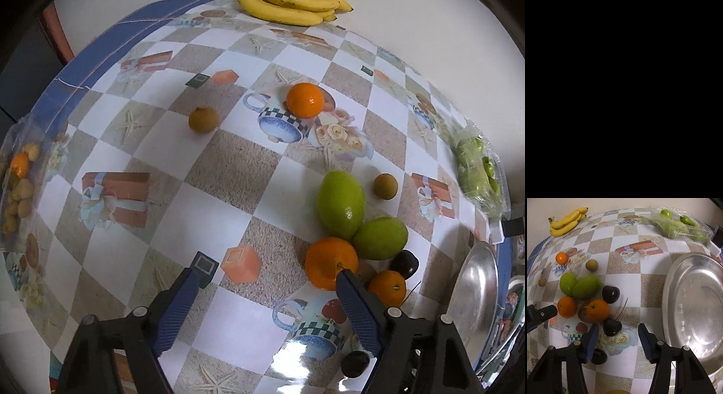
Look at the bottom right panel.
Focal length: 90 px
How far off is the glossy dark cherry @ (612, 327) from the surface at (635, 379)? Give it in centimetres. 10.2
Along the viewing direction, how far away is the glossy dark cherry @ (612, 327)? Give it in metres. 0.122
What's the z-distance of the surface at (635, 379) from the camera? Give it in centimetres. 10.4
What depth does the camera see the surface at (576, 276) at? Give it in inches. 7.3
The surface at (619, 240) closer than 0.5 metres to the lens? yes
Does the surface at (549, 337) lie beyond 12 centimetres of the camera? yes
